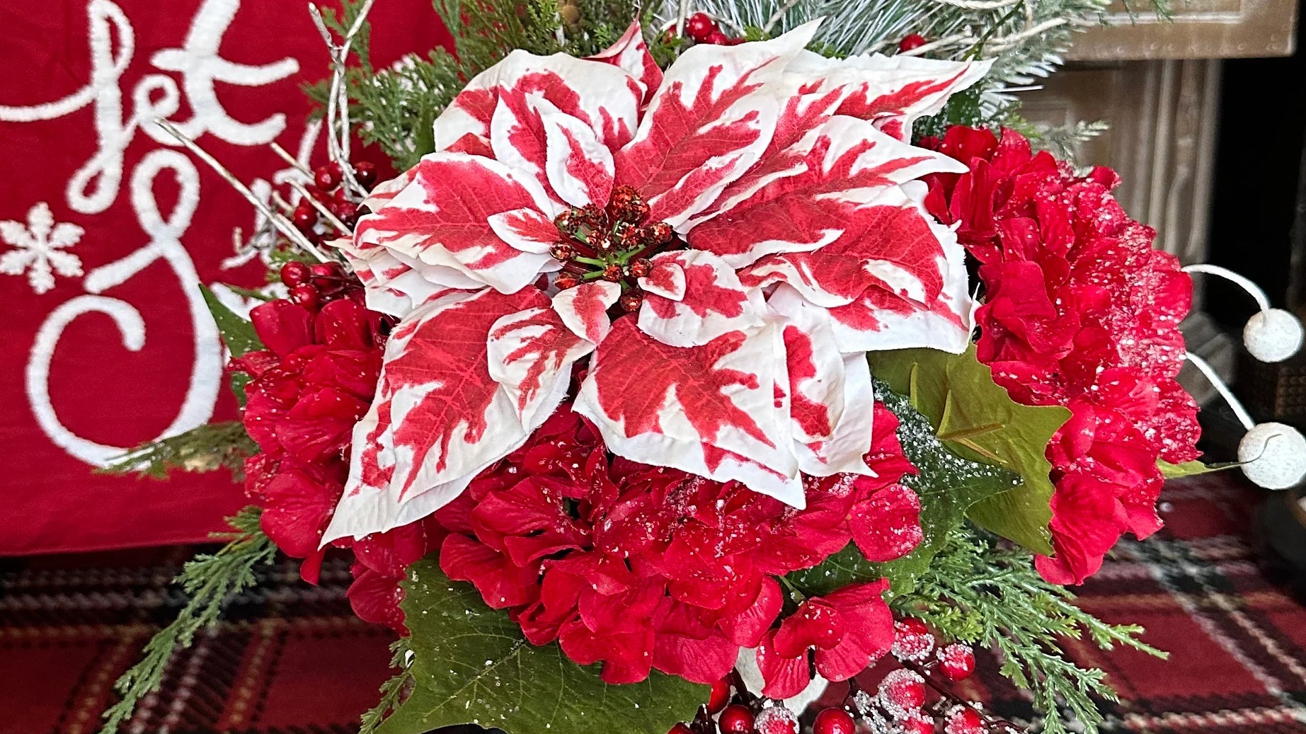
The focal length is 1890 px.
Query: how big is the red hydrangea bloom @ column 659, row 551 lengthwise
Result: About 17.4 cm
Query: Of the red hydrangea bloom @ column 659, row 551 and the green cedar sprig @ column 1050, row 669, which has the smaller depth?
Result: The red hydrangea bloom
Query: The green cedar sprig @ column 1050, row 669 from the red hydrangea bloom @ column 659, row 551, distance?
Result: About 21.8 cm
